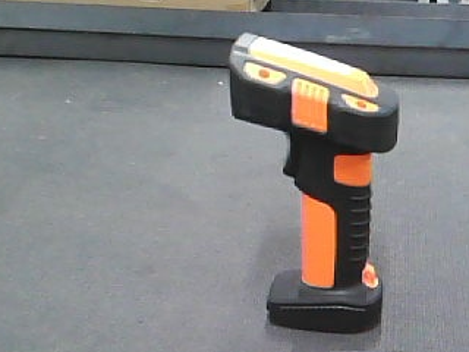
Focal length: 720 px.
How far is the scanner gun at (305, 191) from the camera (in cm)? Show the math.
Physical size: about 18.0 cm
Endpoints: (294, 327), (317, 55)
Size in pixels = sqrt((317 - 294)^2 + (327 - 55)^2) = 273 px
Depth = focal length * physical size / size in pixels = 720 * 18.0 / 273 = 47.5 cm
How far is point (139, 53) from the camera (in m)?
1.021
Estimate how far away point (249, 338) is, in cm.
47.6
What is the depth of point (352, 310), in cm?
47.3
